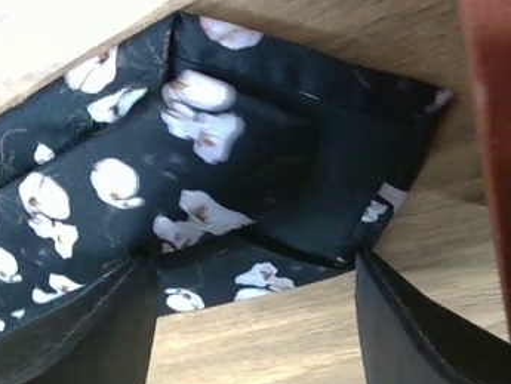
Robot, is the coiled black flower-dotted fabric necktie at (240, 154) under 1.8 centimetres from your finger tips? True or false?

false

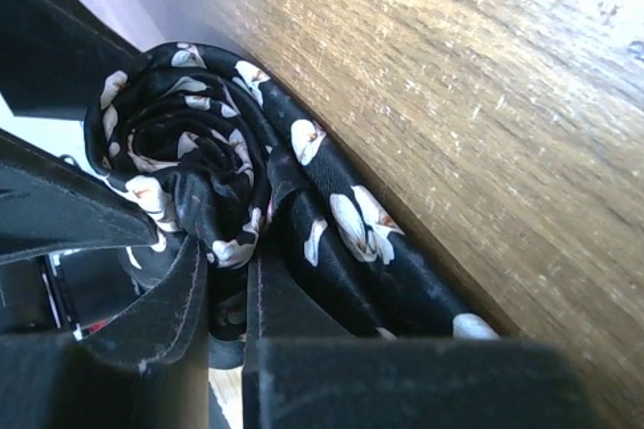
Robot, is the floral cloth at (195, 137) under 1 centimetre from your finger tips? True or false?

false

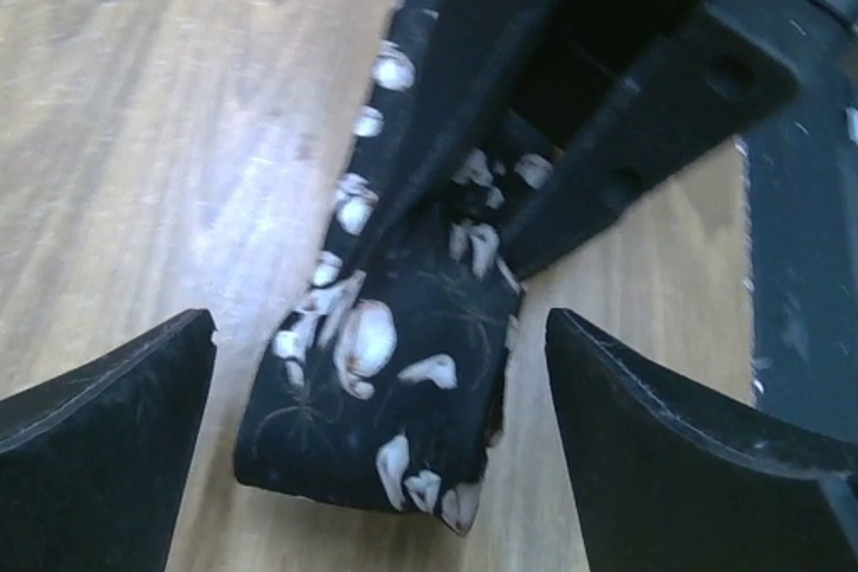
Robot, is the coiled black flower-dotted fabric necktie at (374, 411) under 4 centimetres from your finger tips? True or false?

true

